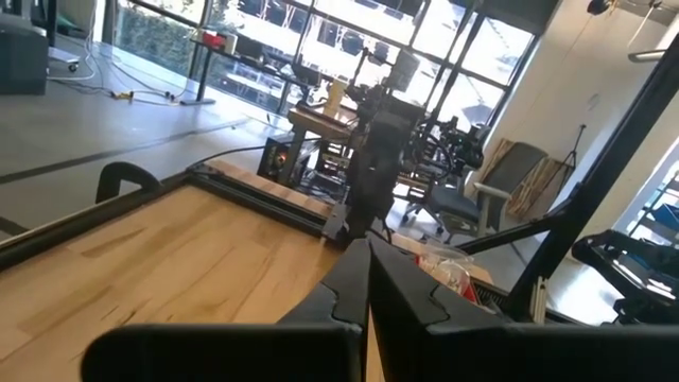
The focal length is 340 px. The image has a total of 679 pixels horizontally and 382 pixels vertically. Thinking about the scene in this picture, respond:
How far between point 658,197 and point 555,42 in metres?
2.020

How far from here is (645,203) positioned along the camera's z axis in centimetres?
372.3

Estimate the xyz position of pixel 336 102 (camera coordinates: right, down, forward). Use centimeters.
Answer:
(-3.3, -61.4, 229.7)

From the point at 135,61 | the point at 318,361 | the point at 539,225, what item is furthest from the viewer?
the point at 135,61

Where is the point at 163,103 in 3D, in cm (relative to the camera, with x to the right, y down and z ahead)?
(-214.1, -109.4, 411.1)

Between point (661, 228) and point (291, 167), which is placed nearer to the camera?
point (291, 167)

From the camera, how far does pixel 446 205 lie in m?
2.554

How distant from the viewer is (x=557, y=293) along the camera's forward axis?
3.162 metres

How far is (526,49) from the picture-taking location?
3820 millimetres

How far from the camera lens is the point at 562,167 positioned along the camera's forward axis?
14.007ft

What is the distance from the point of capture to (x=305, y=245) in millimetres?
675

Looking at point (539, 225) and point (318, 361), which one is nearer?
point (318, 361)

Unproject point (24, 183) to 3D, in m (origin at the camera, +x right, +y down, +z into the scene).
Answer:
(-1.748, -0.062, 1.875)

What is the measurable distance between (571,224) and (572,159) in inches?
159.55

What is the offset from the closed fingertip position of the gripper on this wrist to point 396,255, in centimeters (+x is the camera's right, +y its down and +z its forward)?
(0.4, -0.3, -1.8)

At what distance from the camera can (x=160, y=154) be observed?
282.3 centimetres

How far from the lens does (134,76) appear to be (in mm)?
4389

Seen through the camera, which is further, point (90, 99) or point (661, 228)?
point (661, 228)

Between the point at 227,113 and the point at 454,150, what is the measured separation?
11.733 feet

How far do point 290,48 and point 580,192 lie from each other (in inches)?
161.91

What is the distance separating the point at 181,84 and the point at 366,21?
2581mm

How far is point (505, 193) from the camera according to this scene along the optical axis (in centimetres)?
236.9

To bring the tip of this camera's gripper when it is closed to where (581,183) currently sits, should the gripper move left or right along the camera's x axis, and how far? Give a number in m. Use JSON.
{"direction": "right", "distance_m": 0.422}

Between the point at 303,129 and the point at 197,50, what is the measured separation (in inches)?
130.37

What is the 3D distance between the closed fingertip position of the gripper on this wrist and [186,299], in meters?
0.413

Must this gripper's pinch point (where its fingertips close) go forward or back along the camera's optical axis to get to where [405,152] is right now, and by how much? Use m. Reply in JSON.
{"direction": "forward", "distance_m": 0.417}

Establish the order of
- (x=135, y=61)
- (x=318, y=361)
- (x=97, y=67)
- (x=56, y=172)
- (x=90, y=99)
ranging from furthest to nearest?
(x=135, y=61) → (x=97, y=67) → (x=90, y=99) → (x=56, y=172) → (x=318, y=361)
